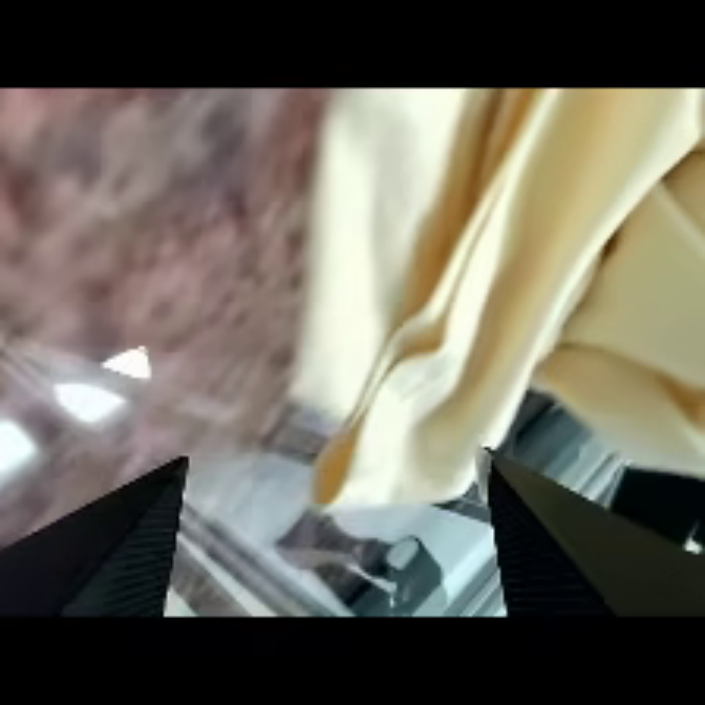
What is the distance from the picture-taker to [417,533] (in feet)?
1.346

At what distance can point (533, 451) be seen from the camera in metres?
0.509

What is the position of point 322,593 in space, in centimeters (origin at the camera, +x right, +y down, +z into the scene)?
(-0.3, 11.0, 36.3)

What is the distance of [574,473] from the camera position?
0.587 metres

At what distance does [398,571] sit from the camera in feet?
1.353

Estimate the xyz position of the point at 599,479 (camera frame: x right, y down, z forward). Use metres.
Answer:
(0.225, 0.096, 0.627)

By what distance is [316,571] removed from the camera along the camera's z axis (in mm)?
348

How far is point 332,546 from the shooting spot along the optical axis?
0.348 meters

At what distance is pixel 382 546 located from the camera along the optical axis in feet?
1.269

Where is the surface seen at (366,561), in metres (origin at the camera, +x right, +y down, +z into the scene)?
(0.019, 0.099, 0.381)

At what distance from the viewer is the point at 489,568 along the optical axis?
501 mm

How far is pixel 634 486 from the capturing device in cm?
68.6
